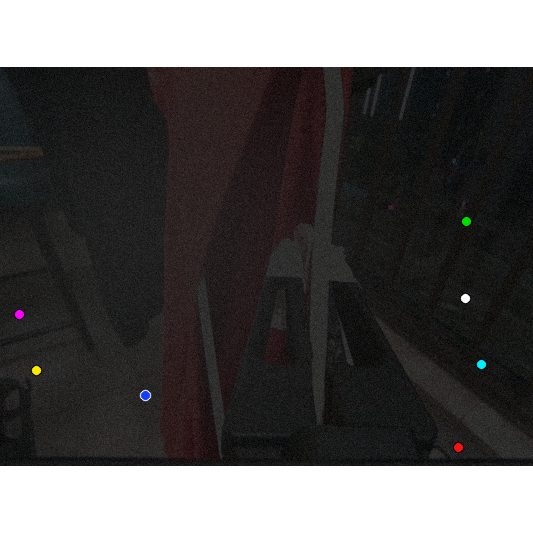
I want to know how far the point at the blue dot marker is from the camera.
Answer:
1.119m, roughly.
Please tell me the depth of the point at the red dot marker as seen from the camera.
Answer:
0.794m, roughly.
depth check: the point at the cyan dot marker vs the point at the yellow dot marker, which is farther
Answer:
Probably the point at the yellow dot marker.
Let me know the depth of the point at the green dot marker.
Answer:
0.783m or so.
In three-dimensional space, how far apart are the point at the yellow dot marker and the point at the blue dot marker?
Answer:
Roughly 0.377m in a straight line.
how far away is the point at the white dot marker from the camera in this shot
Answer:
I'd say 0.838m.
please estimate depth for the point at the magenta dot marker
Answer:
That's 1.338m.
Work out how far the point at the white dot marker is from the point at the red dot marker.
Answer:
They're about 0.340m apart.
